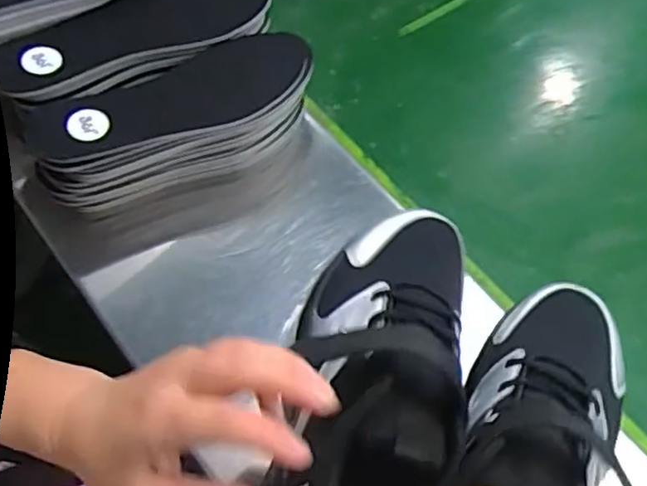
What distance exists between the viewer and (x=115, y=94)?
1.550 feet

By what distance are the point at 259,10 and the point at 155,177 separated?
0.156 metres

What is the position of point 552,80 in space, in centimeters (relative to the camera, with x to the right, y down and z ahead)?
(22.5, -15.9, 64.1)

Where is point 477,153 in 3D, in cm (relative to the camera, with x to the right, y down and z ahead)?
(13.9, -8.0, 59.2)

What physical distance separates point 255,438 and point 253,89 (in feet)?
0.917

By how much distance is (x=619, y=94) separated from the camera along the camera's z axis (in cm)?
64.7

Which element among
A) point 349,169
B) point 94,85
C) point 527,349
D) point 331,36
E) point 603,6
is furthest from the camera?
point 603,6

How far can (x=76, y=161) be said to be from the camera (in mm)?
447

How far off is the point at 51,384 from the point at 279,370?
137mm

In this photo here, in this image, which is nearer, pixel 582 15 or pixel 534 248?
pixel 534 248

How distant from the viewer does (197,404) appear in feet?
0.946

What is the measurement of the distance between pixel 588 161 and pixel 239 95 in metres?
0.322

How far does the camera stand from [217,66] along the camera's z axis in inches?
19.73

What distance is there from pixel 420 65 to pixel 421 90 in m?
0.032

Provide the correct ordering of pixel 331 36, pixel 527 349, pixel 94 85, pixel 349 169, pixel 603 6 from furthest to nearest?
1. pixel 603 6
2. pixel 331 36
3. pixel 349 169
4. pixel 94 85
5. pixel 527 349

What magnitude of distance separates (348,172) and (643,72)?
34.7 centimetres

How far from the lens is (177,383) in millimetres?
297

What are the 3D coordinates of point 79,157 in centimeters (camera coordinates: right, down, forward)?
(-16.6, -5.8, 44.6)

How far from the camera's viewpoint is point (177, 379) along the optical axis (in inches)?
11.77

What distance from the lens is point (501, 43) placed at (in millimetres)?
665

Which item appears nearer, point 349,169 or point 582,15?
point 349,169

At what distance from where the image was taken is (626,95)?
25.47 inches

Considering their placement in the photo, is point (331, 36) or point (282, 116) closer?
point (282, 116)
